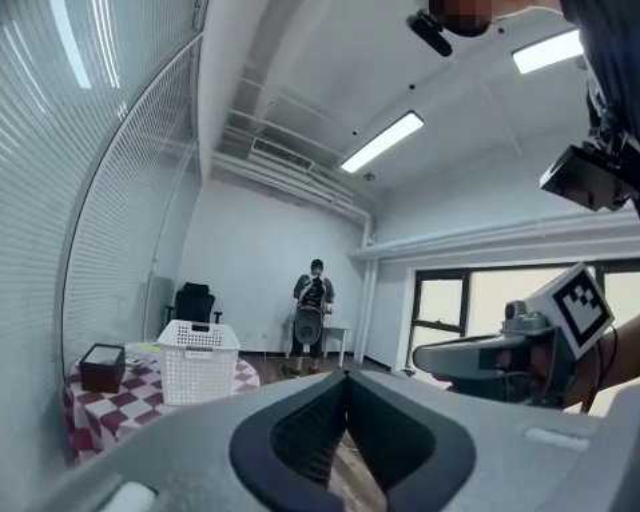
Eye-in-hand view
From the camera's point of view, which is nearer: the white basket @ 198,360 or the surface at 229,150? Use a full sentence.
Comparing the white basket @ 198,360 and the surface at 229,150, the smaller distance from the camera belongs to the white basket @ 198,360.

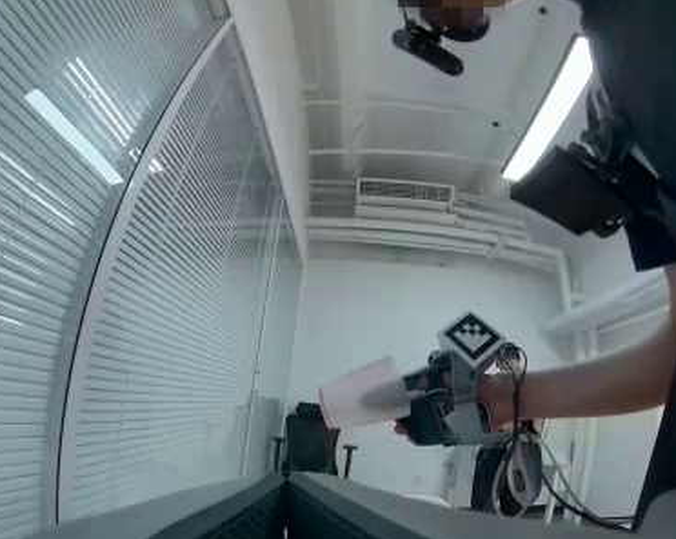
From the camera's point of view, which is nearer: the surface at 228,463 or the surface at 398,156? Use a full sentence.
Comparing the surface at 228,463 and the surface at 398,156, the smaller distance from the camera belongs to the surface at 228,463.

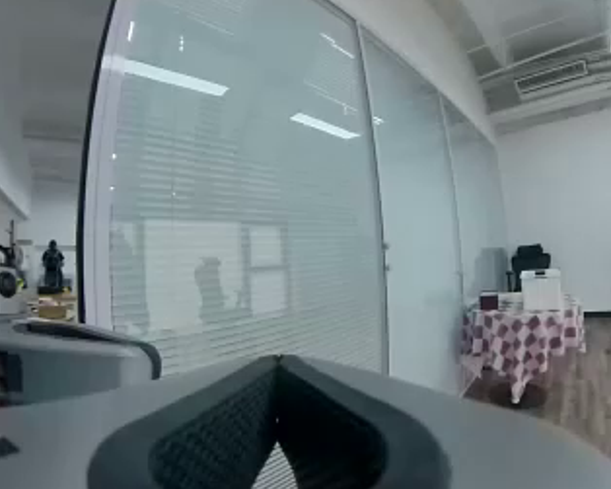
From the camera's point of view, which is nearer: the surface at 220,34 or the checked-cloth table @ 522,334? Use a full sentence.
Comparing the surface at 220,34 and the checked-cloth table @ 522,334, the smaller distance from the camera belongs to the surface at 220,34.

